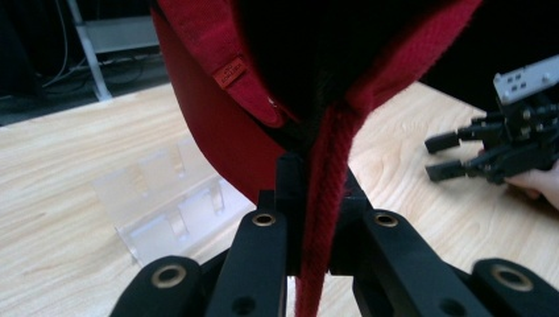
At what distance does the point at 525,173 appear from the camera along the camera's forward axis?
0.36 m

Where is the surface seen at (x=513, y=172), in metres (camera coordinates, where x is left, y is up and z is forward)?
(-0.295, -0.017, 0.358)

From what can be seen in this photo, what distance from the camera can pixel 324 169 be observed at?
0.07 metres

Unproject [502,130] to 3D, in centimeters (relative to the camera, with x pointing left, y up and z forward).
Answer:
(-28.7, 3.7, 36.4)

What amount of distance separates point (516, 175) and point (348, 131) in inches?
16.45

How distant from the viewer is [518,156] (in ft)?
1.14

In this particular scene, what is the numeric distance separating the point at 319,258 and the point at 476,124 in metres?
0.44

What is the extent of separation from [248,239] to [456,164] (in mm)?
431

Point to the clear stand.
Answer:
[164,204]

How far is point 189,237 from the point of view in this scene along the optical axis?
334 millimetres

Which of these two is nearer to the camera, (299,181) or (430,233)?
(299,181)

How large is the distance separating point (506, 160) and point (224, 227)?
36.1 cm

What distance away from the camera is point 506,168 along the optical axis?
1.169 feet

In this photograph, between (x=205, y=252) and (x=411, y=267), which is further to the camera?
(x=205, y=252)

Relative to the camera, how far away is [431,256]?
0.201 ft

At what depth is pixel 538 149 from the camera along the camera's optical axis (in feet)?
1.12

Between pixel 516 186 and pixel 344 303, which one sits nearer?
pixel 344 303

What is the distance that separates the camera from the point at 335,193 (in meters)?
0.07

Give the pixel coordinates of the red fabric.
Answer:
(218, 132)
